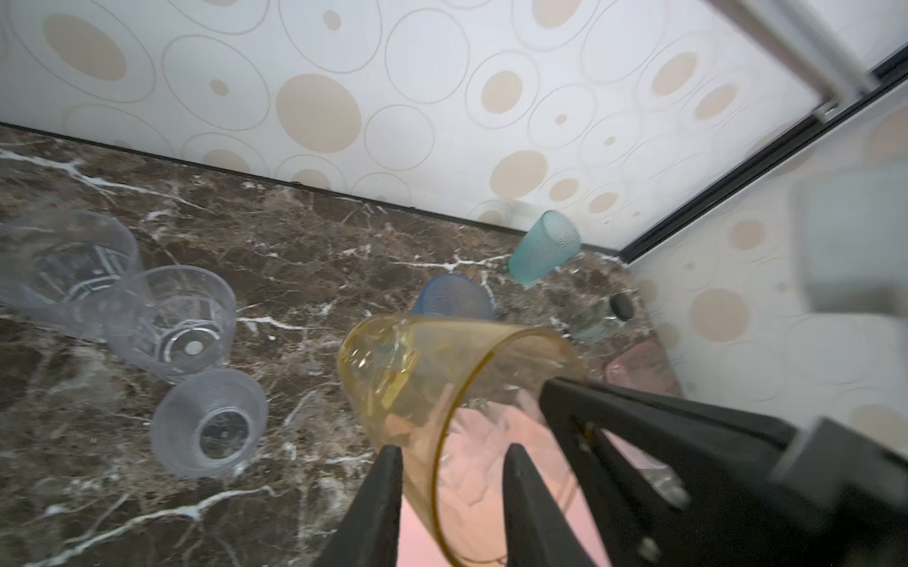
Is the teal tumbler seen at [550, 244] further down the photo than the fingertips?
No.

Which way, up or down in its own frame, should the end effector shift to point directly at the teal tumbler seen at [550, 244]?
You'd move down.

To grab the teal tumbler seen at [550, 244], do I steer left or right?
Hmm, right.

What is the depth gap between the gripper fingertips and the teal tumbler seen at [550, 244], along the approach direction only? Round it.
0.41 m along the approach axis.

